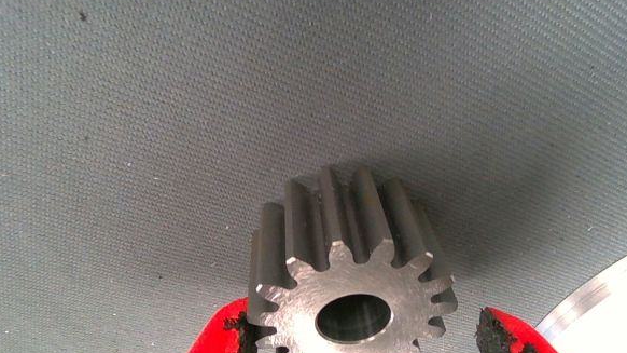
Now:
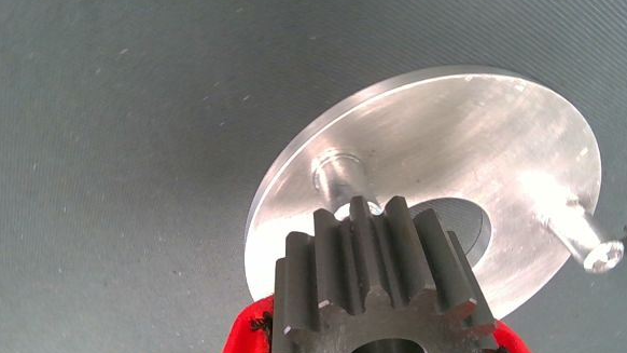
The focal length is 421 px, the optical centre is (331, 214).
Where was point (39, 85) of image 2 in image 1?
hidden
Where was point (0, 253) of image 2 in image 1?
out of view
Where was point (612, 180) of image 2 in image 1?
out of view
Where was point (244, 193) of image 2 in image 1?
[539, 310]
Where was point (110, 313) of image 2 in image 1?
out of view
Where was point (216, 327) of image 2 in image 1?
out of view
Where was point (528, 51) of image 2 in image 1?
out of view
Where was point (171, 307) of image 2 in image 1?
out of view
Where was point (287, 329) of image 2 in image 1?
on the gripper
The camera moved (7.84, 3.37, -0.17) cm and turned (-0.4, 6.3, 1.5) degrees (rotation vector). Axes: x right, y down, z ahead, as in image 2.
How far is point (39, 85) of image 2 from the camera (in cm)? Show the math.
In image 1: hidden, so can't triangulate
Depth by eye ~ 10.4 cm
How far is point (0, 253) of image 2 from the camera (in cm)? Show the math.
In image 1: out of view, so can't triangulate
Depth by eye ~ 13.1 cm
